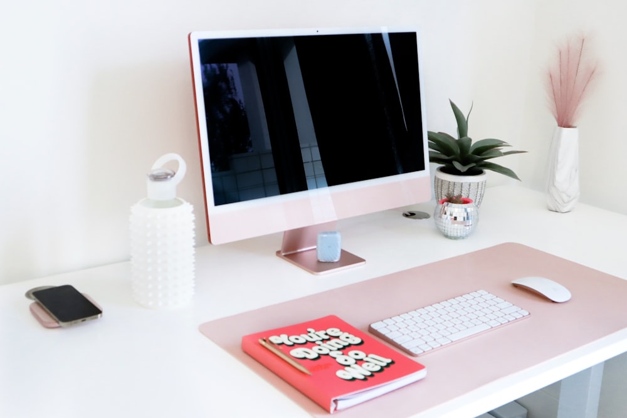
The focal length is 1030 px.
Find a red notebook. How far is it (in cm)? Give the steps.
Position in the image: (333, 361)
Edges: (241, 343), (422, 378)
Apparent span = √((422 − 241)² + (378 − 343)²) = 184 px
True span ≈ 28.8 cm
Depth = focal length × true span / apparent span = 1030 × 28.8 / 184 = 161.2 cm
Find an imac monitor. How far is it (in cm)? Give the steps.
Position in the image: (307, 131)
Edges: (202, 163), (420, 99)
Apparent span = √((420 − 202)² + (163 − 99)²) = 227 px
True span ≈ 44.0 cm
Depth = focal length × true span / apparent span = 1030 × 44.0 / 227 = 199.6 cm
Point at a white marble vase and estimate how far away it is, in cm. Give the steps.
Position in the image: (563, 170)
Edges: (561, 212), (565, 128)
Apparent span = √((565 − 561)² + (212 − 128)²) = 84 px
True span ≈ 19.5 cm
Depth = focal length × true span / apparent span = 1030 × 19.5 / 84 = 239.1 cm
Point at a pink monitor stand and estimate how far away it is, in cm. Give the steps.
Position in the image: (308, 252)
Edges: (283, 240), (365, 263)
Apparent span = √((365 − 283)² + (263 − 240)²) = 85 px
True span ≈ 17.1 cm
Depth = focal length × true span / apparent span = 1030 × 17.1 / 85 = 207.2 cm
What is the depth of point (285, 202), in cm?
197.1
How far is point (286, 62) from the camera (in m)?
1.95
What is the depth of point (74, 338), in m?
1.72
